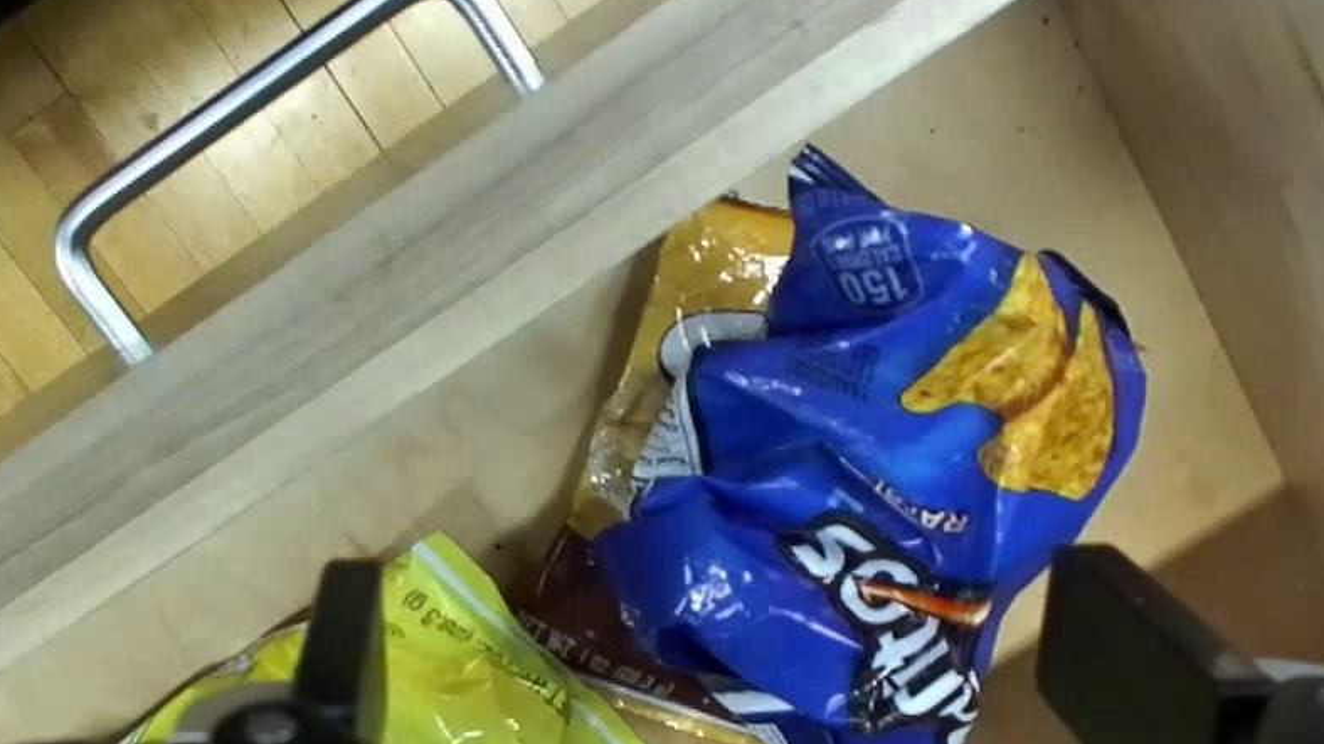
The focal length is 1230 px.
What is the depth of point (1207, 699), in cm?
12.7
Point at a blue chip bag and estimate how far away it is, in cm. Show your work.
Pixel: (887, 448)
Edges: (674, 386), (1020, 586)
Apparent span = √((1020 − 674)² + (586 − 386)²) = 400 px
Actual span ≈ 7.7 cm
Depth = focal length × actual span / apparent span = 1230 × 7.7 / 400 = 23.7 cm
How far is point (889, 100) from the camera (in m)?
0.29
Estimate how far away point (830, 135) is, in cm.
29.3
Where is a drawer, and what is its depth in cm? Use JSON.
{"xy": [1119, 61], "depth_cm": 27.0}
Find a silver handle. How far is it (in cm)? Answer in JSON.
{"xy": [88, 217], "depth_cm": 26.3}
